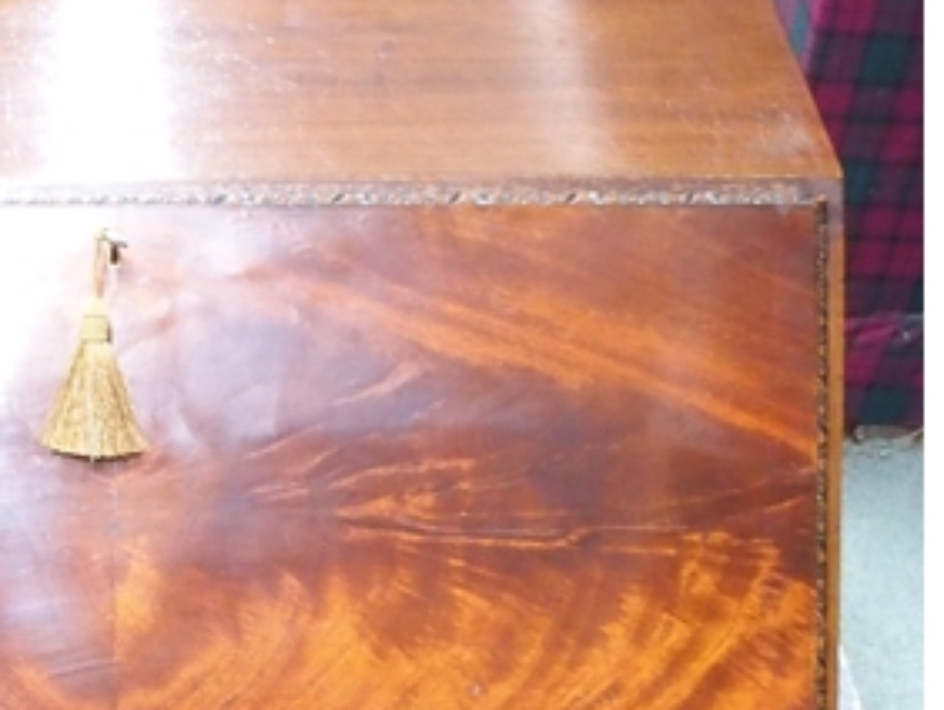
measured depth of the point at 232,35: 2.1m
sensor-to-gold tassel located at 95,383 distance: 1.8m
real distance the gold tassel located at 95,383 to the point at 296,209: 0.2m
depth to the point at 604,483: 1.9m
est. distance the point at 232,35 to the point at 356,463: 0.4m
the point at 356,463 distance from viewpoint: 1.9m
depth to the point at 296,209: 1.9m
